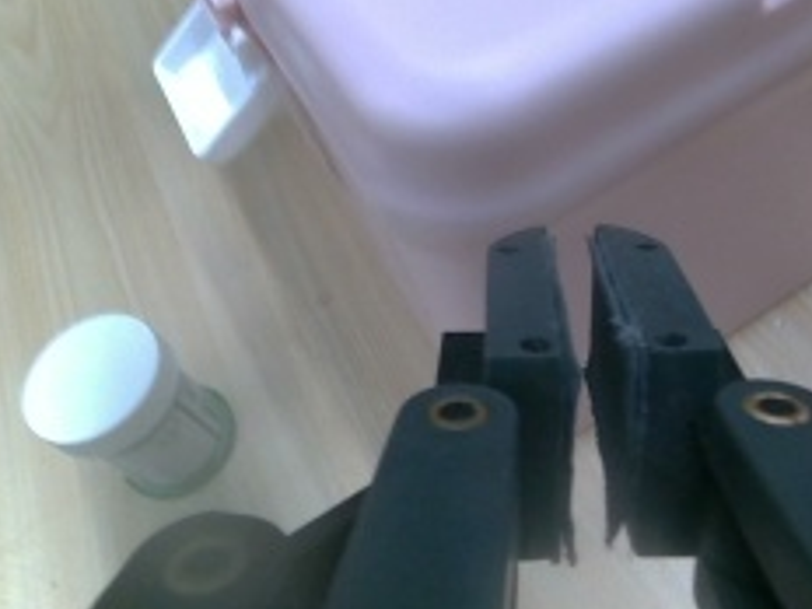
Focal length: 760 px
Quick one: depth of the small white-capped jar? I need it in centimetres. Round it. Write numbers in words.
Twenty-one centimetres
